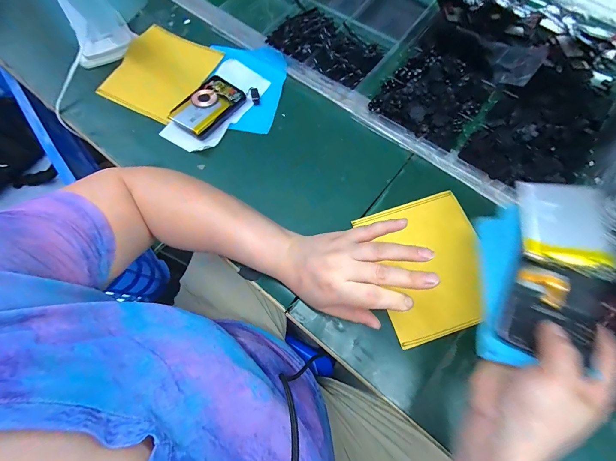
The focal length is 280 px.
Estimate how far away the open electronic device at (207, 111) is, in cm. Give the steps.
Opposite edges: (183, 129), (233, 85)
Physical span: about 10.6 cm
Apparent span = sqrt((233 - 183)^2 + (129 - 85)^2) = 67 px
Depth = focal length * physical span / apparent span = 280 * 10.6 / 67 = 44.3 cm
